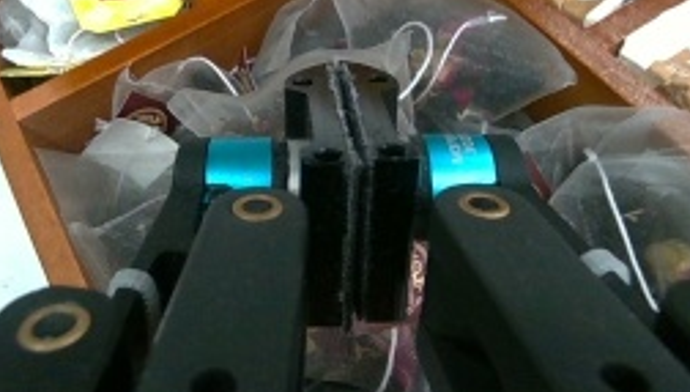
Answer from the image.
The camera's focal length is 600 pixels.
farther of pixel (193, 261) and pixel (535, 94) - pixel (535, 94)
estimated depth of pixel (554, 267) - 3 inches
pixel (475, 267) camera range - 3 inches
closer to viewer pixel (291, 171) vs pixel (130, 75) - pixel (291, 171)
pixel (113, 9) range from camera - 6 inches
distance from pixel (291, 171) to pixel (130, 75) - 3 inches
